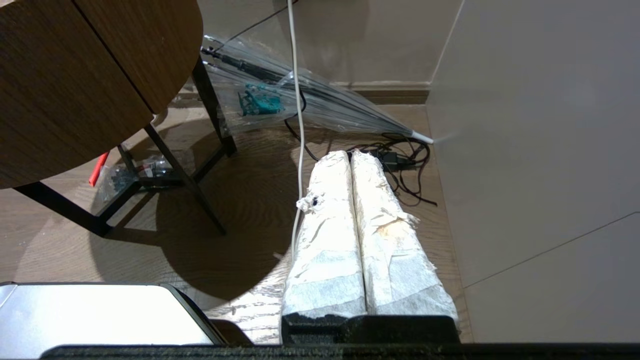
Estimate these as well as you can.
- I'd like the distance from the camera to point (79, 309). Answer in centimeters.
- That's 44.0 centimeters.
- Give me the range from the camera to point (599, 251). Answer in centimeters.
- 34.3 centimeters, roughly.
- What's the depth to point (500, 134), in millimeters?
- It's roughly 536 millimeters from the lens.
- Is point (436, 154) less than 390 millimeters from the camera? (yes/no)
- no
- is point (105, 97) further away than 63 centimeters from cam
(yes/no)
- no
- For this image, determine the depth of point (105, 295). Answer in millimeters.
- I'd estimate 449 millimeters.
